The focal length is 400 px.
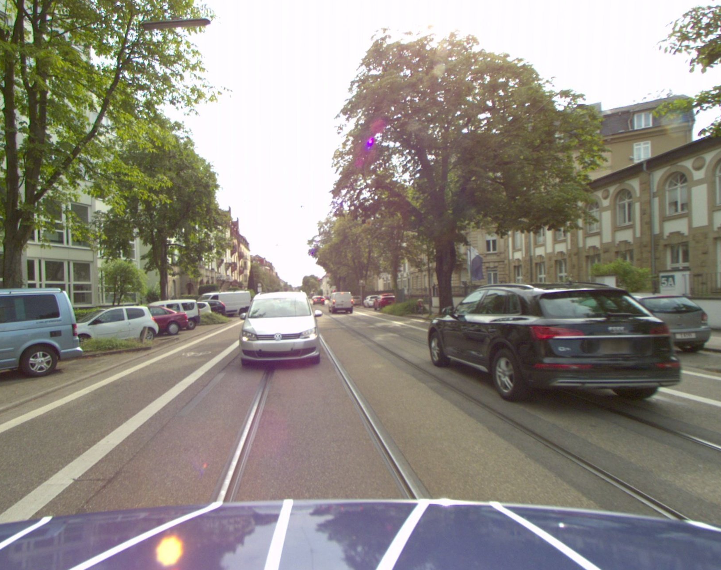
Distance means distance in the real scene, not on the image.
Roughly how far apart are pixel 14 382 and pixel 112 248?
12838mm

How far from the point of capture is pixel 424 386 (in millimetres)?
7436

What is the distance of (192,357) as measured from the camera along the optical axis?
1120 centimetres

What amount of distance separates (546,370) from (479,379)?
112 inches

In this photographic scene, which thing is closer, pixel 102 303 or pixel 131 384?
pixel 131 384

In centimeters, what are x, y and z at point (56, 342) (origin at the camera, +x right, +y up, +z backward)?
(-675, -127, -778)

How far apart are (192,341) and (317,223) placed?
5687 centimetres

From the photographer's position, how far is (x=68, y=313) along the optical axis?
26.8ft

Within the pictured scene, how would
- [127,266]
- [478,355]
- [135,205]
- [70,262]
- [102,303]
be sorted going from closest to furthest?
[478,355], [135,205], [70,262], [127,266], [102,303]

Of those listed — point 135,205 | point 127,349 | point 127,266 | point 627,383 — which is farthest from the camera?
point 127,266

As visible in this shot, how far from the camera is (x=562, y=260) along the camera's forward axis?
105ft

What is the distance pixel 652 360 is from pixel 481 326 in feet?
8.72

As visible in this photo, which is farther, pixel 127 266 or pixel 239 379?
pixel 127 266

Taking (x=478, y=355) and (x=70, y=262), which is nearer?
(x=478, y=355)

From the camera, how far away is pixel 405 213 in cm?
2628

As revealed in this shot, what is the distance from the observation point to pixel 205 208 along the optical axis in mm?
20858

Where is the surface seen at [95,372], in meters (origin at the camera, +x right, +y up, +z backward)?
(-6.46, -2.11, -8.70)

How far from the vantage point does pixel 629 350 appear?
14.0ft

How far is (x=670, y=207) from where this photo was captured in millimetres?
23939

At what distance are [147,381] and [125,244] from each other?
14366 mm

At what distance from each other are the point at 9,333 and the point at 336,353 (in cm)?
780

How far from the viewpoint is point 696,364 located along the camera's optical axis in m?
4.19

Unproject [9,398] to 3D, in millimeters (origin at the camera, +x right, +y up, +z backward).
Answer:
(-6492, -2083, -6304)
